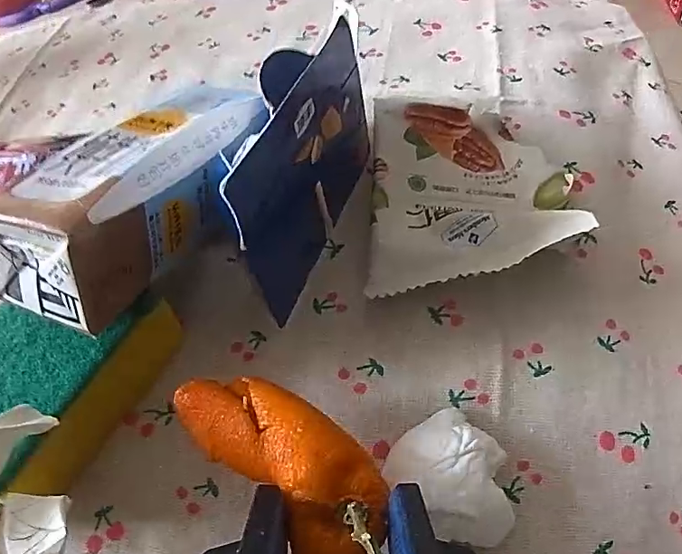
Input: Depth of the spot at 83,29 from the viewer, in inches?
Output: roughly 13.2 inches
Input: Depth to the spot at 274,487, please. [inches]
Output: roughly 4.3 inches
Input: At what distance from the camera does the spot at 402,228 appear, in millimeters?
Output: roughly 190 millimeters
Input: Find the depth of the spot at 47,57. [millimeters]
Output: roughly 321 millimeters
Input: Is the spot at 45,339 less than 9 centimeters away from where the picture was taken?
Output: nope
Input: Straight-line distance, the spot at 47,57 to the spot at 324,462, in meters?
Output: roughly 0.342 meters
